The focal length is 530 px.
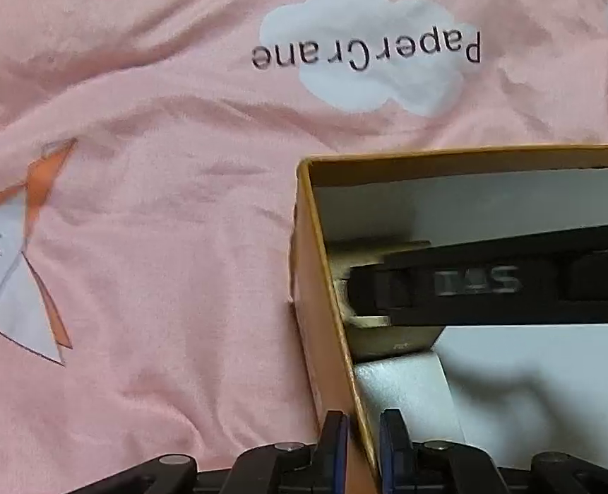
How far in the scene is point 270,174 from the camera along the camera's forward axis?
0.313 metres

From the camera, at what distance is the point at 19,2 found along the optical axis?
0.288 meters

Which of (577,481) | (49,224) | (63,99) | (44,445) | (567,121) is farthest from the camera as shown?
(567,121)

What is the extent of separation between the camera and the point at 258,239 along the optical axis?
292mm

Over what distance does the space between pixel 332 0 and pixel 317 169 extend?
22.9 centimetres

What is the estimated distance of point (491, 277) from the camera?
0.365ft

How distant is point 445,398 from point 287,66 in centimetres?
24.5

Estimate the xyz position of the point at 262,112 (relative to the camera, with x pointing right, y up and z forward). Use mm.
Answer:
(-28, 86, 333)

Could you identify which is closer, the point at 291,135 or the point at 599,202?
the point at 599,202

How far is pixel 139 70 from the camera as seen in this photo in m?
0.330

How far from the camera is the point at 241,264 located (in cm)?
28.3

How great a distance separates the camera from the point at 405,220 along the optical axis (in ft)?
0.762

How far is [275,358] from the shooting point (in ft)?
0.858

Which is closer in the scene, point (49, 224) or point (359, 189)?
point (359, 189)

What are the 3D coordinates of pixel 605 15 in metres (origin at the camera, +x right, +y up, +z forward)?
(0.264, 0.221, 0.394)

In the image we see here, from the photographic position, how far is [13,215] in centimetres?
26.5

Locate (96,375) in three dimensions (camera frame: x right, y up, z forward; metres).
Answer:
(-0.100, -0.058, 0.233)

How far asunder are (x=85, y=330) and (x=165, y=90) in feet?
0.527

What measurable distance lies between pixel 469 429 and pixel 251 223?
162 millimetres

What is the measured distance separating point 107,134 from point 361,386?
20.3 centimetres

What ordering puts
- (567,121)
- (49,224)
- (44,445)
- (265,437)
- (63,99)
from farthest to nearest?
(567,121) → (63,99) → (49,224) → (265,437) → (44,445)

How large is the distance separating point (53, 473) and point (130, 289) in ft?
0.346
